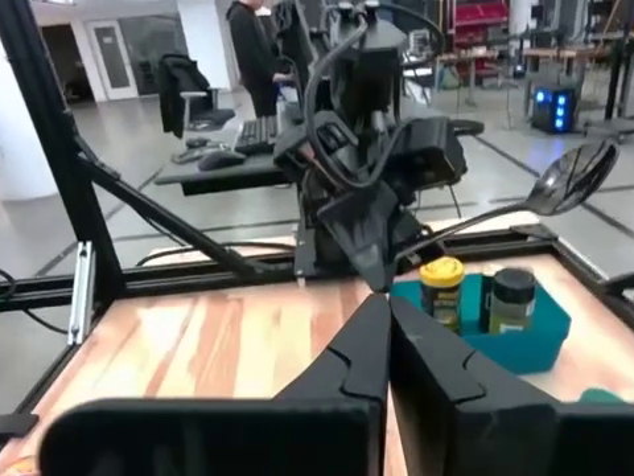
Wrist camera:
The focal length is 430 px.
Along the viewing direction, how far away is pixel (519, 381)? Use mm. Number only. 62
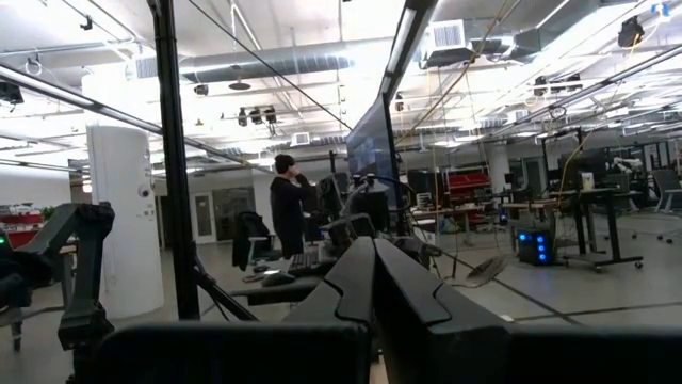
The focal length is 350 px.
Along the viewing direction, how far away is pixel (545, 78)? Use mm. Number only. 4940
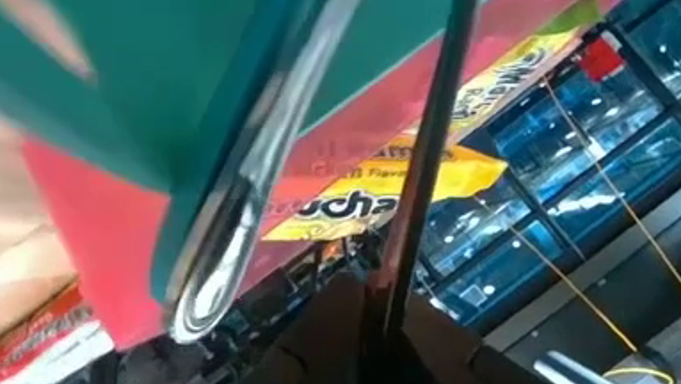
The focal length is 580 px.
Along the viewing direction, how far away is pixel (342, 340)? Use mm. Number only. 76
